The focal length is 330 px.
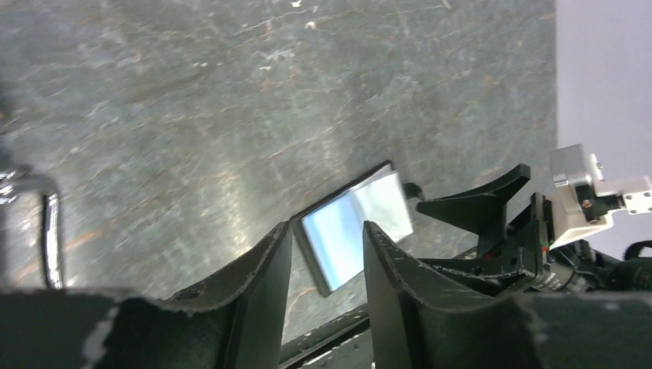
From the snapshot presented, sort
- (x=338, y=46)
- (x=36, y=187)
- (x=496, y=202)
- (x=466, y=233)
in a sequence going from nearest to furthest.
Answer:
(x=36, y=187) → (x=496, y=202) → (x=338, y=46) → (x=466, y=233)

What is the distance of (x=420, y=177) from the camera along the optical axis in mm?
461

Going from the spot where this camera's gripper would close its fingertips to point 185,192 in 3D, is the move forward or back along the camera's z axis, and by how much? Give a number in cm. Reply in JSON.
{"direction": "forward", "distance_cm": 14.2}

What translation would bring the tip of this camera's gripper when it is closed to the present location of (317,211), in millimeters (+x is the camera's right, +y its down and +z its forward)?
(-13, 9, 211)

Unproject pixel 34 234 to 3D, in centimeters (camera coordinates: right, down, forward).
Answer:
(-21.0, 3.4, 23.3)

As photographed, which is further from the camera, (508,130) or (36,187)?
(508,130)

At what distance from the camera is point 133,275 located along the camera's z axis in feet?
0.894

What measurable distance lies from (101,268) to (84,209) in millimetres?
49

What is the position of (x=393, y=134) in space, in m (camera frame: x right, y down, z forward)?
(0.079, -0.065, 0.426)

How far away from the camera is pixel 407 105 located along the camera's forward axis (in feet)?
1.434

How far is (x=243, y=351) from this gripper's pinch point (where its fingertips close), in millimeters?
87

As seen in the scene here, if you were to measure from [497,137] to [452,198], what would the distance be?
0.894 ft

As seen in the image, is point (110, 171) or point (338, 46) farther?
point (338, 46)

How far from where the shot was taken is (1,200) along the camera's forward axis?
0.656 ft

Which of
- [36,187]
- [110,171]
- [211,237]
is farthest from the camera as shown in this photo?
[211,237]

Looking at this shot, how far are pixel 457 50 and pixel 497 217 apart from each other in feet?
0.887

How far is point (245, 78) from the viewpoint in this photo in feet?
1.027

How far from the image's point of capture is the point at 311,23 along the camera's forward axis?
348mm

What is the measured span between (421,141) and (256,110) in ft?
0.785

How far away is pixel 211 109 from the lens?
0.976 feet

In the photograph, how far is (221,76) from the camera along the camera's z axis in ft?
0.987

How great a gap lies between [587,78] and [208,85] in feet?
2.383

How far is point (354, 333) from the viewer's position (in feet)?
1.366

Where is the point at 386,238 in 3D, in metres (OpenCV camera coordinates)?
(0.019, 0.018, 0.117)

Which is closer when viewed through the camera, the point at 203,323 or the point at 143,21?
the point at 203,323

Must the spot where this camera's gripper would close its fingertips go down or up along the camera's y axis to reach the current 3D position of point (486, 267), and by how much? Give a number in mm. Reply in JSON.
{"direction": "down", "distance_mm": 51}

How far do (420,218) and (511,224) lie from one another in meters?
0.146
